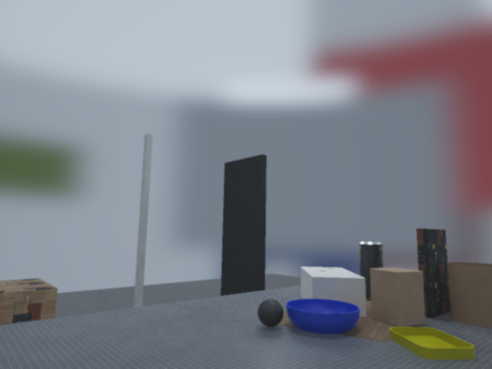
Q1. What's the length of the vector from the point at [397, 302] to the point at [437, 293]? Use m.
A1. 0.147

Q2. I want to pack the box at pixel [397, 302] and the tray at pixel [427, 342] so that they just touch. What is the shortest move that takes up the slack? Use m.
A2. 0.048

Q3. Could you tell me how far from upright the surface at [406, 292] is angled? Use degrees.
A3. 0

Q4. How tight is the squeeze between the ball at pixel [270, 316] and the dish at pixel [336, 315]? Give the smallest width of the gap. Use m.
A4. 0.006

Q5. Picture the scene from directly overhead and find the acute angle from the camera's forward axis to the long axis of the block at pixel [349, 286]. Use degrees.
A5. 3

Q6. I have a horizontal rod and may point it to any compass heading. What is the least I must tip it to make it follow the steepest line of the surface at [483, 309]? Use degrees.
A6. 89

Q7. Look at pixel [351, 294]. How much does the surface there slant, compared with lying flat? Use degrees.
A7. 90

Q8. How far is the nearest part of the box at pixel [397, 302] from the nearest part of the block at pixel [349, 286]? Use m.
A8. 0.014

